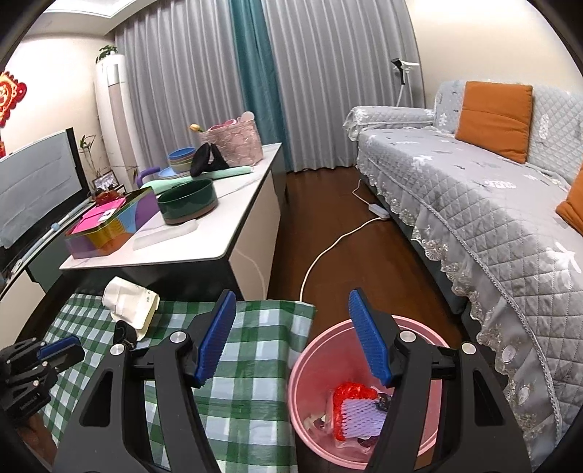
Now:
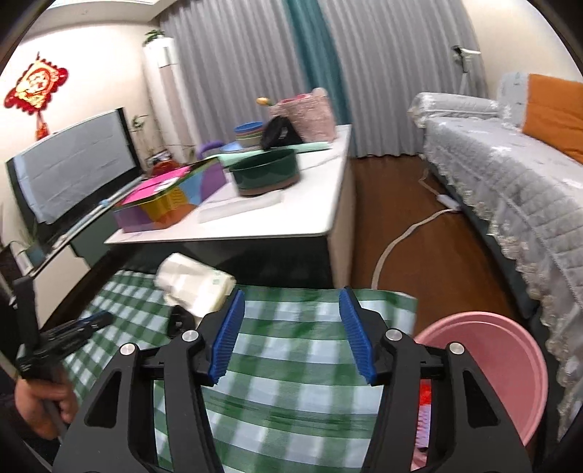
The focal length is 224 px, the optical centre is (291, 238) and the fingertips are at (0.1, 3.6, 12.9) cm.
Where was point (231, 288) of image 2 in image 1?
[157, 304]
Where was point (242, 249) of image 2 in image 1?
[165, 271]
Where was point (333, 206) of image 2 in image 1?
[235, 232]
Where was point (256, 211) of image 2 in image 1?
[176, 238]
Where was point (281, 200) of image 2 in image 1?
[196, 228]
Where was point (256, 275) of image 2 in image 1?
[181, 292]
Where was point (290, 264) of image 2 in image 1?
[206, 282]
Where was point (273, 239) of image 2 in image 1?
[186, 263]
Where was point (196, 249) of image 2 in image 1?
[132, 273]
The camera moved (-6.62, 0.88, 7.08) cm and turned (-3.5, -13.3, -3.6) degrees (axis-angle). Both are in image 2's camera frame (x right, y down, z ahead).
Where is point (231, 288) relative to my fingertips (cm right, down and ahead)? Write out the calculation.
Match in image 1: (157, 304)
Lens distortion: too large to triangulate
Depth by eye ≈ 30.2 cm
Right of the camera ≈ -8.5 cm
Down from the camera ≈ 6.9 cm
Offset = (right, down, depth) - fingertips = (-8.5, 6.9, 30.2) - (0.1, 3.6, 12.9) = (-8.6, 3.3, 17.3) cm
Is that point where the fingertips would close? no
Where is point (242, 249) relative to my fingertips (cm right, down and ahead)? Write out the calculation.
Match in image 1: (165, 271)
Lens distortion: too large to triangulate
Depth by eye ≈ 31.4 cm
Right of the camera ≈ -7.0 cm
Down from the camera ≈ 1.4 cm
Offset = (right, down, depth) - fingertips = (-7.0, 1.4, 31.4) - (0.1, 3.6, 12.9) = (-7.1, -2.2, 18.5) cm
Is that point where the fingertips would close? no
